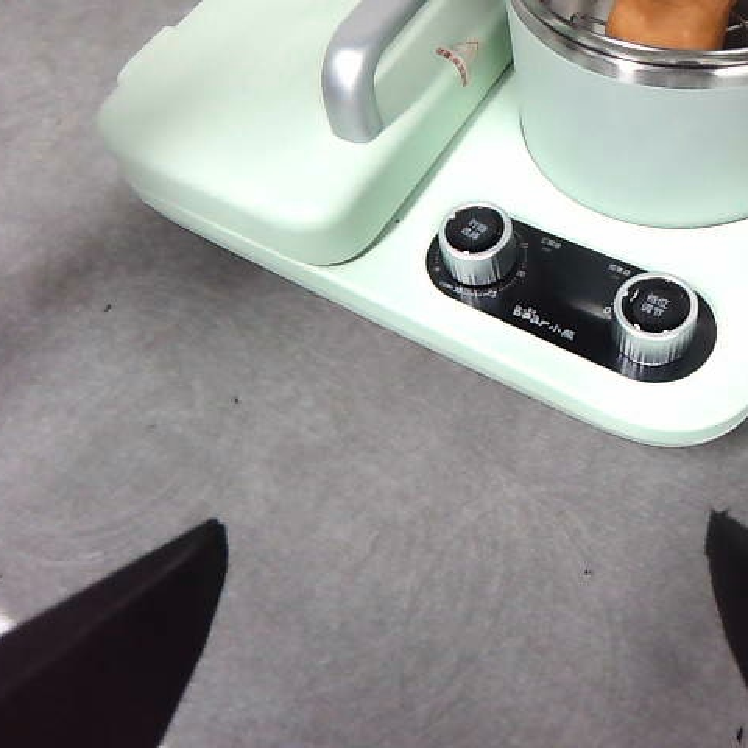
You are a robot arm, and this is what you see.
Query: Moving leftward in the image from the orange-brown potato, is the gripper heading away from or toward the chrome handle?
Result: toward
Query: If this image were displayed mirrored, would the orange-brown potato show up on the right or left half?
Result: left
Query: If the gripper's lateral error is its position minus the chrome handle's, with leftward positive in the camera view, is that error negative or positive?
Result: negative
